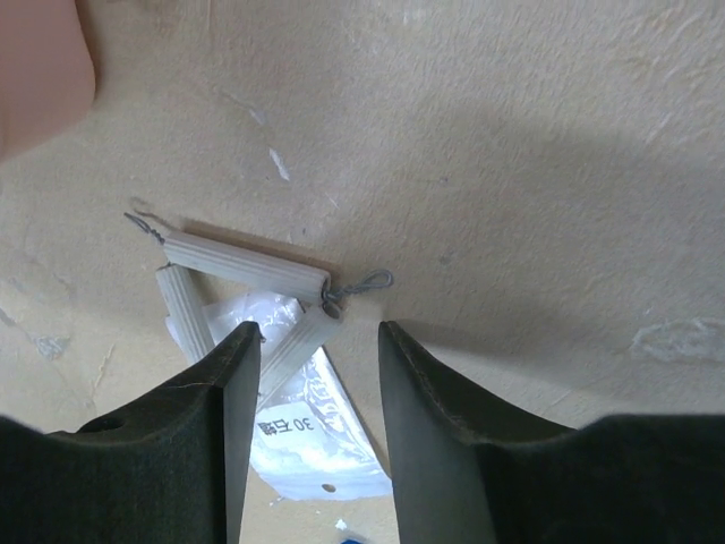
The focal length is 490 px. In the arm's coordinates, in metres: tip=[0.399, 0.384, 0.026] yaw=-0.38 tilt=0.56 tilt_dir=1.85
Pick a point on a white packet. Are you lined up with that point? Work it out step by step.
White packet: at (313, 453)
Where the gripper would land: (324, 323)
Error right in the picture ≈ -0.007 m
Error up in the picture ≈ -0.064 m
Picture right, in the arm's axes = (cos(yaw), sin(yaw)) = (cos(-0.38), sin(-0.38)) = (0.929, -0.371)
Picture up, in the arm's axes = (-sin(yaw), cos(yaw)) = (0.371, 0.929)
Move = error right × picture right + error up × picture up = -0.007 × (0.929, -0.371) + (-0.064) × (0.371, 0.929) = (-0.030, -0.057) m
Target = tip + move = (0.399, 0.384) + (-0.030, -0.057) = (0.369, 0.327) m
Distance to move = √((-0.030)² + (-0.057)²) = 0.064 m
Lined up (within 0.02 m)? 0.064 ≥ 0.02, so no
